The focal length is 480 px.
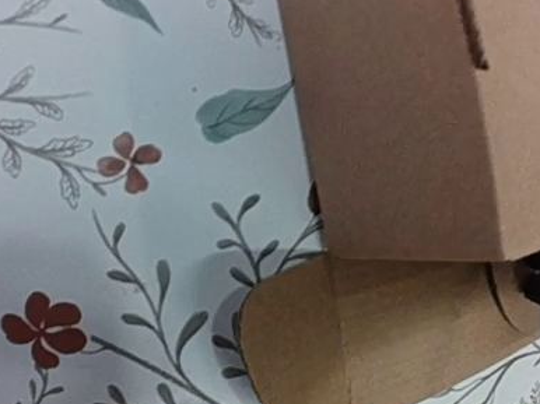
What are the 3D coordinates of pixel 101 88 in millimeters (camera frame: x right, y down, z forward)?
(-42, -28, 112)

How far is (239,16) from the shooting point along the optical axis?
0.129 metres

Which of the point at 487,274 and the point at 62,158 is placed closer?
the point at 62,158

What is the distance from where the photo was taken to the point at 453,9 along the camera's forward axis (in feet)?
0.264

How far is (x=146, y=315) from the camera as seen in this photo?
0.114m

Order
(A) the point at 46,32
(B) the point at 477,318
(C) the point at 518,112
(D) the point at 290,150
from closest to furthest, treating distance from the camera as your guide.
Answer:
(C) the point at 518,112 < (A) the point at 46,32 < (D) the point at 290,150 < (B) the point at 477,318

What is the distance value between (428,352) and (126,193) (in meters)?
0.110

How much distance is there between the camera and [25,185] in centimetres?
10.3

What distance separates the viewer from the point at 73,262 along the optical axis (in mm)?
107

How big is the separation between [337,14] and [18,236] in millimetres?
94

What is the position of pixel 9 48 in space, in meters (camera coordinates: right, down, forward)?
(-0.064, -0.038, 0.102)

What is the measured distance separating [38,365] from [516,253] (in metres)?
0.108

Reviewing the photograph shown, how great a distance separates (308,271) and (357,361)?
0.108 feet

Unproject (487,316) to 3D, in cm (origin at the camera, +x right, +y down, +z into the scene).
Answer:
(8.1, 4.3, 16.2)

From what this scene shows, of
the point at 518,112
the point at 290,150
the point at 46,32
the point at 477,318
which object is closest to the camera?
the point at 518,112

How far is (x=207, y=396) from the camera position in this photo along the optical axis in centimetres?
11.9

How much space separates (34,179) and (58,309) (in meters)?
0.032

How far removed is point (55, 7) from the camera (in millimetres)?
107

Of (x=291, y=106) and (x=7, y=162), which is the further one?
(x=291, y=106)

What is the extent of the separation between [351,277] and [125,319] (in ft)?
0.214

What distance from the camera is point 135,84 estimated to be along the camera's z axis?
0.115 m

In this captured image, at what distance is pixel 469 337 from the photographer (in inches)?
6.22

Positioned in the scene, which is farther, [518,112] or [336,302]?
[336,302]
